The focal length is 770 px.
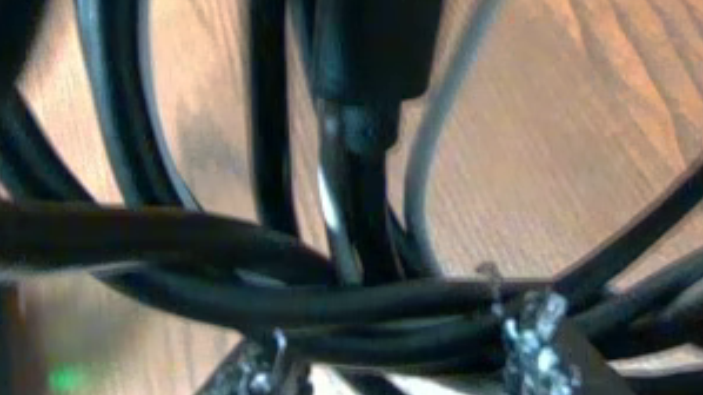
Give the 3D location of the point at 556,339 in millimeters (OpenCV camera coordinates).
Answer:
(22, 15, 84)

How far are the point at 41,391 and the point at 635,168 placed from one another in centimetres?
36.0

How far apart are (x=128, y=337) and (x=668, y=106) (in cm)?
31.5

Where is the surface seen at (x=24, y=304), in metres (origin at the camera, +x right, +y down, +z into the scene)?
(-0.205, 0.066, 0.502)

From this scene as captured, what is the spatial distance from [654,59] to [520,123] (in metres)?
0.07

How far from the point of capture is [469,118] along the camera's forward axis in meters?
0.38

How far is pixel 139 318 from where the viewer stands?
0.45 meters

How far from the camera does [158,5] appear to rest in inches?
20.69

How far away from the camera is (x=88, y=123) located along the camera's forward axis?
524 mm

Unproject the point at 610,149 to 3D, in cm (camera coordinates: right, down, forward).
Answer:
(11.6, -2.2, 33.7)

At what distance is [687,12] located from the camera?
13.18 inches

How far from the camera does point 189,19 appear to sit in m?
0.51

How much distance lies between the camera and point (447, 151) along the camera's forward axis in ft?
1.24

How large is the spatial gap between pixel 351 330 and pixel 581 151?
26.5 centimetres

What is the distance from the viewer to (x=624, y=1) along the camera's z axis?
0.35 m

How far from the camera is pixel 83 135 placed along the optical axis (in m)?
0.52
